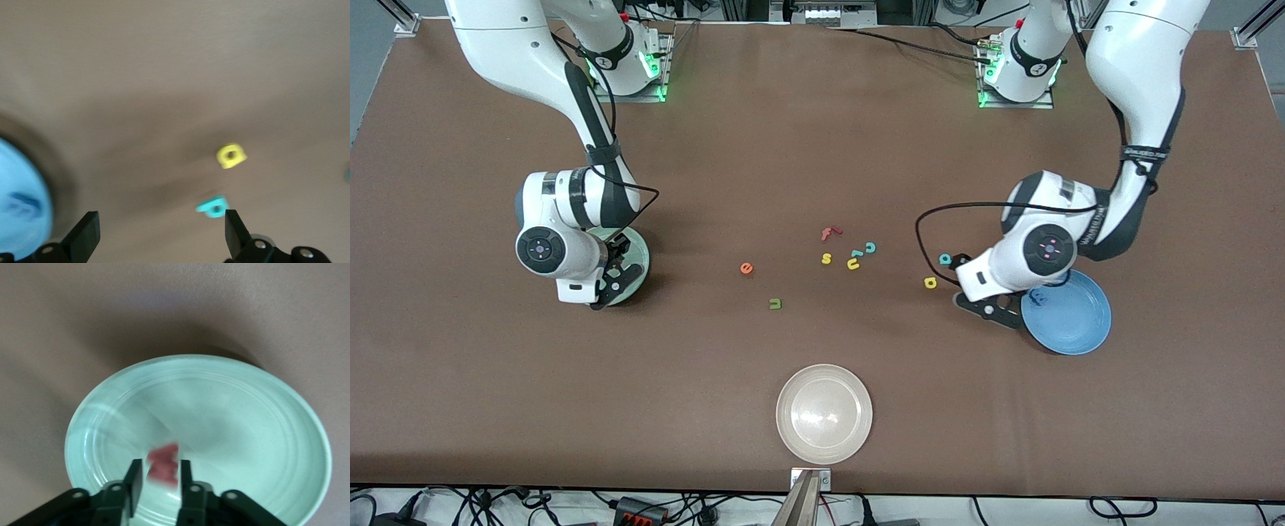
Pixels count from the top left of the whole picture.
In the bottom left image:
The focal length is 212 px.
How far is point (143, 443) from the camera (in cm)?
17.6
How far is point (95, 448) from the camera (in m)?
0.176
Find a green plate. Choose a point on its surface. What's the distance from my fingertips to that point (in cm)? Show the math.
Where the fingertips would meet: pixel (162, 472), depth ≈ 16.4 cm
Green plate: pixel (262, 427), depth ≈ 16.2 cm
Forward = object depth − fingertip depth = 16.2 − 16.4 = -0.2 cm
Right of the fingertips ≈ 7.7 cm
Down from the fingertips ≈ -3.5 cm
Straight-line distance = √(forward² + right² + down²) = √((-0.2)² + 7.7² + (-3.5)²) = 8.5 cm
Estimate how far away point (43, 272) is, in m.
0.135
